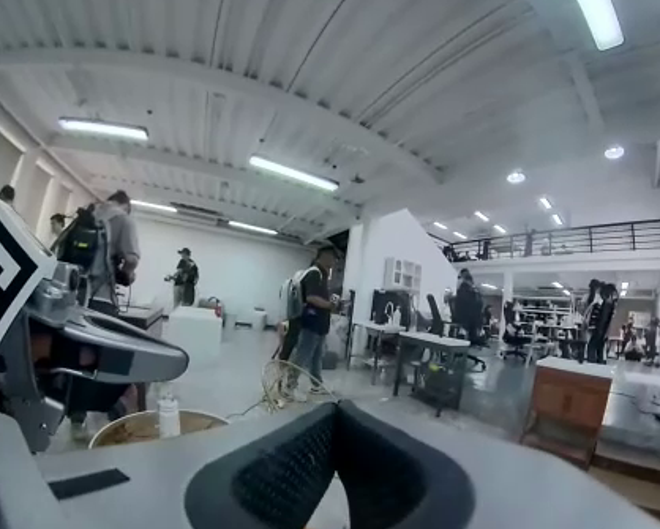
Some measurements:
Tell me how far into the scene pixel (221, 165) sits, measured from the camera.
[A] 31.3 feet [B] 52.8 feet [C] 18.6 feet [D] 11.0 feet
=> [D] 11.0 feet
How much distance lies between pixel (340, 206) and pixel (529, 165), point to point?
[A] 10.0 feet [B] 5.7 feet [C] 3.2 feet [D] 1.8 feet
=> [A] 10.0 feet
Tell me how far into the scene pixel (225, 149) sits, measured from the camera.
[A] 5.4 feet [B] 3.0 feet [C] 17.5 feet [D] 9.8 feet
=> [D] 9.8 feet
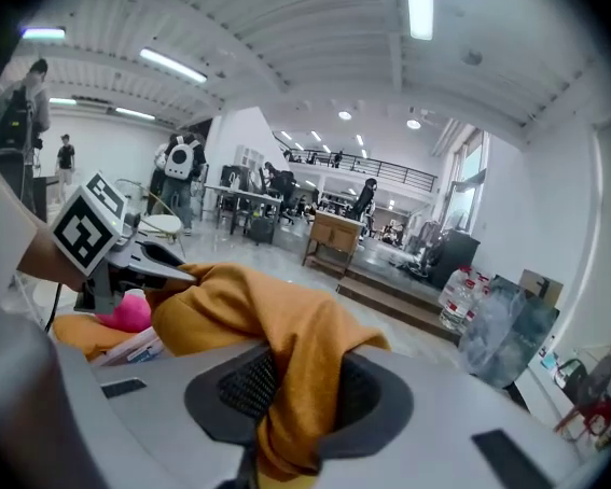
Tell me how far into the scene pixel (322, 217) sits, measured from the camera.
[A] 3.4 feet [B] 1.7 feet [C] 6.8 feet [D] 0.9 feet
=> [C] 6.8 feet
How much distance lies between pixel (368, 323) and pixel (322, 217), point to point?
[A] 4.4 feet [B] 1.0 feet [C] 2.7 feet [D] 1.6 feet
=> [A] 4.4 feet
Tell me how far into the scene pixel (368, 323) sits, measured from the camera.
[A] 7.3 feet [B] 4.3 feet
=> [B] 4.3 feet
